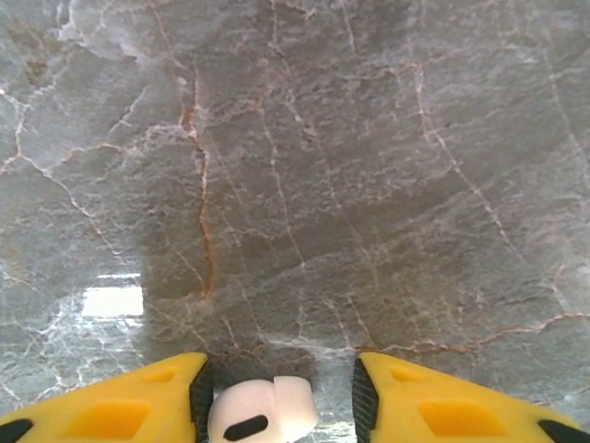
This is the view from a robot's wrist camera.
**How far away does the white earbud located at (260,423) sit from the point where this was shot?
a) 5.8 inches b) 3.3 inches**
b) 3.3 inches

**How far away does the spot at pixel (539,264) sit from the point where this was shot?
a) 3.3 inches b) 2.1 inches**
a) 3.3 inches

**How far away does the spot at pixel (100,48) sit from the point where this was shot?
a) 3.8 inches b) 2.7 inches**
b) 2.7 inches

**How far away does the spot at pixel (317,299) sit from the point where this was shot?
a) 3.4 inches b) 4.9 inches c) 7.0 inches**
a) 3.4 inches

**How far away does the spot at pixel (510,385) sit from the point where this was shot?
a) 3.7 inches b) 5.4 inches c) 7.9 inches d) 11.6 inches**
a) 3.7 inches

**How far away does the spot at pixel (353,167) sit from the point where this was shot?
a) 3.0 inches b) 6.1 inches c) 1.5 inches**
a) 3.0 inches

